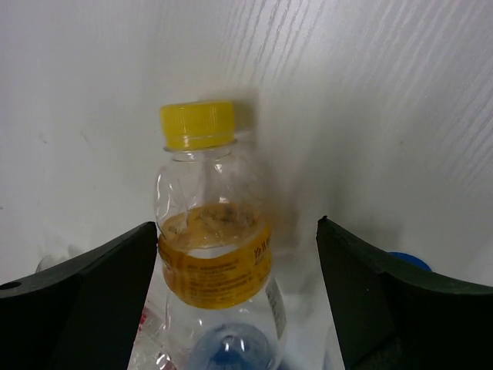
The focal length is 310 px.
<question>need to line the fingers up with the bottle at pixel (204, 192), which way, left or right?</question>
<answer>left</answer>
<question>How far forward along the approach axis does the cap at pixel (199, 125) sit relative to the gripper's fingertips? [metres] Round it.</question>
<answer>0.02</answer>
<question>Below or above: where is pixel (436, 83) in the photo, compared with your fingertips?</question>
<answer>above</answer>
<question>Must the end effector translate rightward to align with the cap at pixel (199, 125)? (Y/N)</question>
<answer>N</answer>
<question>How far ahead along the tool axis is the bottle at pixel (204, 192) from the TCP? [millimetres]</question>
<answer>16</answer>
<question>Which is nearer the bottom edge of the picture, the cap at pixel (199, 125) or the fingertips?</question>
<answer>the fingertips</answer>
